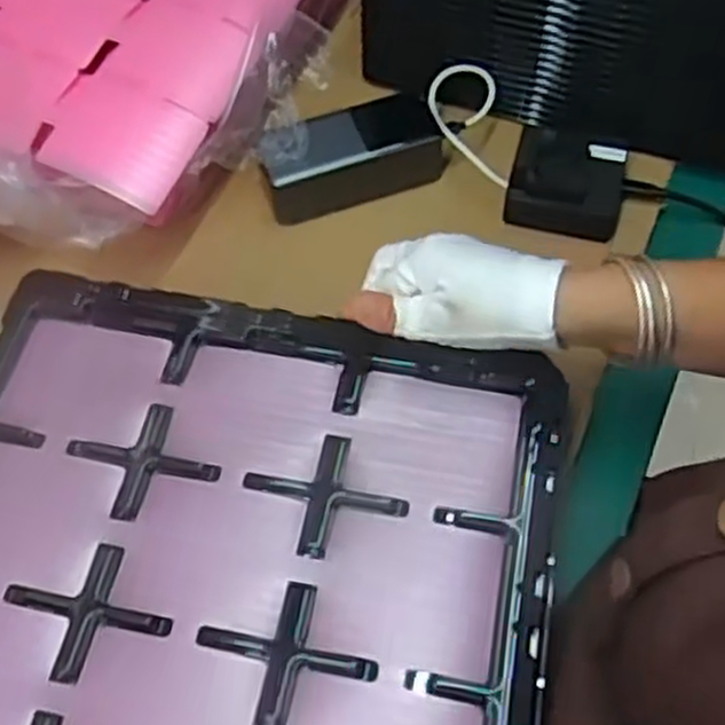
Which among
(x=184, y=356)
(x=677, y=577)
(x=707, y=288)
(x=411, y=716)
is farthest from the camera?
(x=184, y=356)

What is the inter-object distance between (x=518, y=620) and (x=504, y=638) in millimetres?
11

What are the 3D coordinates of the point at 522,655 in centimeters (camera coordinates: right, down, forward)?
(7.6, 13.8, 45.1)

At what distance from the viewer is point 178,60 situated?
0.63 metres

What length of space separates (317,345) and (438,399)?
7.8 cm

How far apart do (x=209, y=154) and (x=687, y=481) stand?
0.39 metres

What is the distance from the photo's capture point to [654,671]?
1.126ft

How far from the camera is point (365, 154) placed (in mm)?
638

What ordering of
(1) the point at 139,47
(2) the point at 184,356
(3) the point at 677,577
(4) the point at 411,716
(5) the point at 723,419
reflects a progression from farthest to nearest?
(5) the point at 723,419 > (1) the point at 139,47 > (2) the point at 184,356 > (4) the point at 411,716 > (3) the point at 677,577

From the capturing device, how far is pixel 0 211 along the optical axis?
61.5 centimetres

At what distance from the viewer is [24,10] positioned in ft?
2.13

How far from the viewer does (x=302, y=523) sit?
19.52 inches

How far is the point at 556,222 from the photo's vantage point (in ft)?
2.14

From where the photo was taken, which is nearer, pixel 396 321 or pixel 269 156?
pixel 396 321

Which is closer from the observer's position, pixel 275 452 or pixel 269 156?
pixel 275 452

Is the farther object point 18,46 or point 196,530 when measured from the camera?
point 18,46

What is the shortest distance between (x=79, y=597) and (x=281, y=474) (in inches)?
4.77

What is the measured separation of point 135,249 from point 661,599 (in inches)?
17.78

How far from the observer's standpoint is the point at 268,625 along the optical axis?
473mm

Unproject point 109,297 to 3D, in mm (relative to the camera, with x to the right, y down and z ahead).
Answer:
(-159, -42, 562)

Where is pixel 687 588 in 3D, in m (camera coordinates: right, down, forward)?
(0.116, 0.079, 0.336)

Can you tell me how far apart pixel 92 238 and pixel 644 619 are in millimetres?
456

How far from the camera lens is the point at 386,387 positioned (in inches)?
21.03
